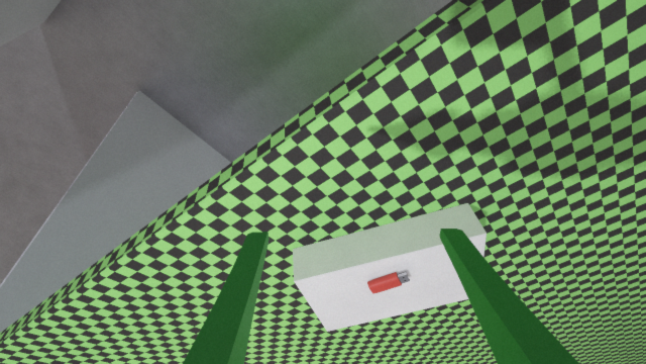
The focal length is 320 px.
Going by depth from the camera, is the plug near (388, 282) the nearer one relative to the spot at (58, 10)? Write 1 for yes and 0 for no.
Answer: 1
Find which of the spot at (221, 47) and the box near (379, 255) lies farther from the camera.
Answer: Farther: the spot at (221, 47)
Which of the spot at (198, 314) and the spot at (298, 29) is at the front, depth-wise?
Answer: The spot at (198, 314) is closest.
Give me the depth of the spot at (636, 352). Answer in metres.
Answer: It's 0.720 m away.
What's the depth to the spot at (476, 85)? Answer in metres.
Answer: Depth: 0.235 m.
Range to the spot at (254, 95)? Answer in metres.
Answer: Depth: 1.223 m.
